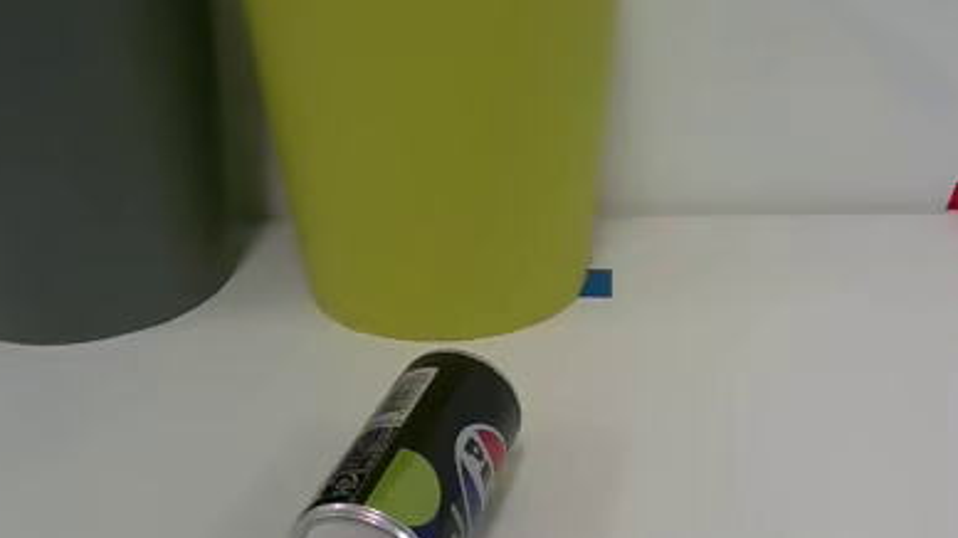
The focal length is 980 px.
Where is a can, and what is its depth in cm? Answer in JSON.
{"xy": [391, 529], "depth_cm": 29.5}
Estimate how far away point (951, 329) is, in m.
0.479
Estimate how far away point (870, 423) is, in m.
0.411
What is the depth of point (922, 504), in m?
0.363
